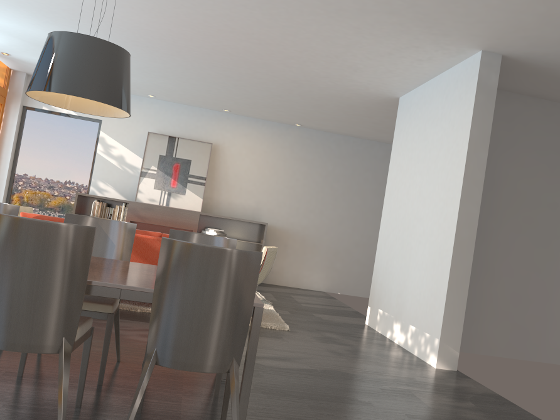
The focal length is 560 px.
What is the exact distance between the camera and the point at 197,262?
248 cm

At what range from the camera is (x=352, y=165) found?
1116 cm

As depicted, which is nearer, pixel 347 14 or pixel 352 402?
pixel 352 402

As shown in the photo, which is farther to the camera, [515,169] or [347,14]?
[515,169]

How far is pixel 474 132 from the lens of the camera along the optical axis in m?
5.42

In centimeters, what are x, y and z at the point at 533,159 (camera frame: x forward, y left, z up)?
(665, -306, 61)

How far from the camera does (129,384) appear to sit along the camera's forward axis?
345 cm

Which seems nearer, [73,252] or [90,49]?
[73,252]

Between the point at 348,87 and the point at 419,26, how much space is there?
2484 millimetres

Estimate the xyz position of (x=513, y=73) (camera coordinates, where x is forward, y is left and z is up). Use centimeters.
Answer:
(596, -253, 148)

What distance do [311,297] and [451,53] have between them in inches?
207

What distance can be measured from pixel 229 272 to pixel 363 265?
8.91m

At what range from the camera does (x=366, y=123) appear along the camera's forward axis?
9721 millimetres

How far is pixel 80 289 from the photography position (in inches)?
99.0

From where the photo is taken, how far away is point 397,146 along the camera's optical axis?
7.43m

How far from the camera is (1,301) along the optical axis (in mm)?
2404

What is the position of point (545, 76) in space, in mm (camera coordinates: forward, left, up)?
(5898, -2846, 1428)

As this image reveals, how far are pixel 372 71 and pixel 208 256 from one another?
15.9 ft

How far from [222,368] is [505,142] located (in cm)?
522

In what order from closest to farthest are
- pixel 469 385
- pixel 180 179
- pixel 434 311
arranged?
1. pixel 469 385
2. pixel 434 311
3. pixel 180 179

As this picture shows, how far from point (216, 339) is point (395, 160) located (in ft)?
17.6

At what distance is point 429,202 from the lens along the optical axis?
6100mm

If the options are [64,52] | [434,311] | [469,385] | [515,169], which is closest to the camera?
[64,52]
